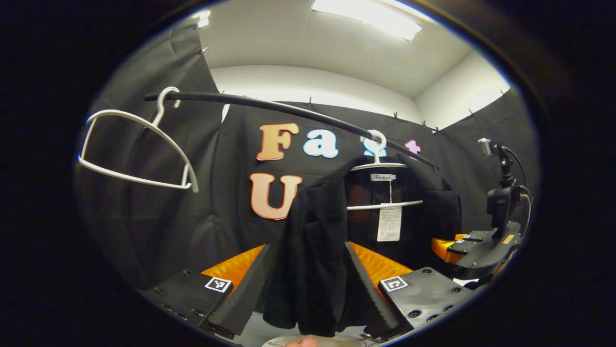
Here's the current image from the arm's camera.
The range from the camera to the jacket @ 313,250 is 25.8 centimetres.
The camera sees the spot at pixel 246,109 at a depth of 110.2 centimetres.
In the real scene, the spot at pixel 246,109 and the jacket @ 313,250 are separated by 126.3 centimetres, point to point.
In this photo, of the spot at pixel 323,116 and the spot at pixel 196,223, the one closer to the camera is the spot at pixel 323,116.
Looking through the camera, the spot at pixel 388,250 is about 25.2 centimetres away.
